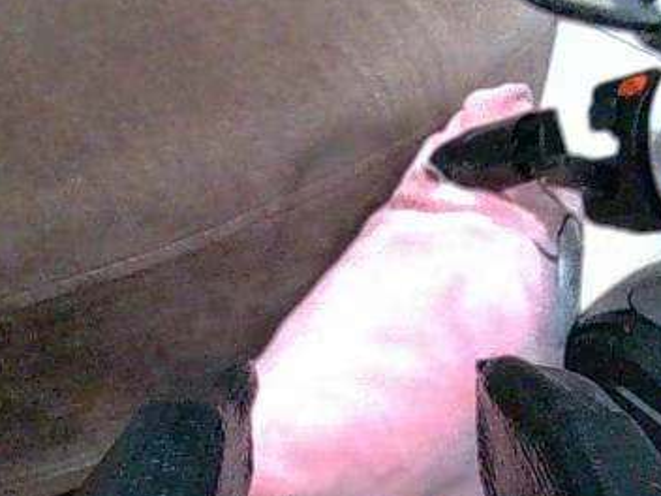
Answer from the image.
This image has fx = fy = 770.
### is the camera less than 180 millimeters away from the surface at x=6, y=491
no

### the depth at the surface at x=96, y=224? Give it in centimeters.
about 31.7 centimeters

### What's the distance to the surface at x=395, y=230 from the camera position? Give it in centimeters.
about 31.8 centimeters

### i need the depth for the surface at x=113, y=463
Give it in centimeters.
about 6.8 centimeters

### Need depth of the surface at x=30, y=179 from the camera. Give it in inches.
about 12.3 inches

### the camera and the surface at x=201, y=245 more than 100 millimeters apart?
yes

